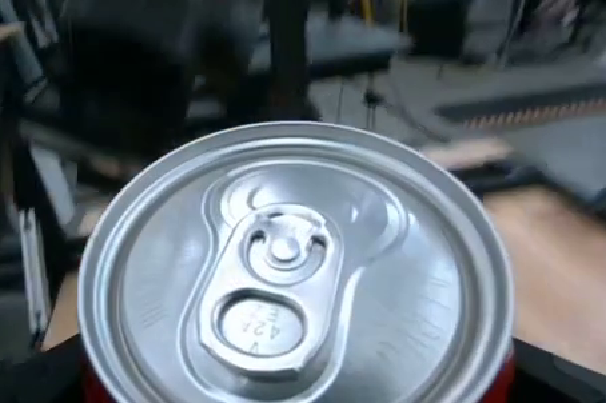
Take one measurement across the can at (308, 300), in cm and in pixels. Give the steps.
Physical size ≈ 6.0 cm
Endpoints: (79, 302), (513, 300)
Size in the image = √((513 - 79)² + (302 - 300)²) = 434 px
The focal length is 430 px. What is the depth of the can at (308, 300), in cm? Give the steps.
Distance = focal length × physical size / size in the image = 430 × 6.0 / 434 = 5.9 cm
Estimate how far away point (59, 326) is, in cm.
53.0
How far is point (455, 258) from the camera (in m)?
0.062
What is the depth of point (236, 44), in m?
0.178
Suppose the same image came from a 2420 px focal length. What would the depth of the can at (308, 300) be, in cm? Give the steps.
Distance = focal length × physical size / size in the image = 2420 × 6.0 / 434 = 33.5 cm
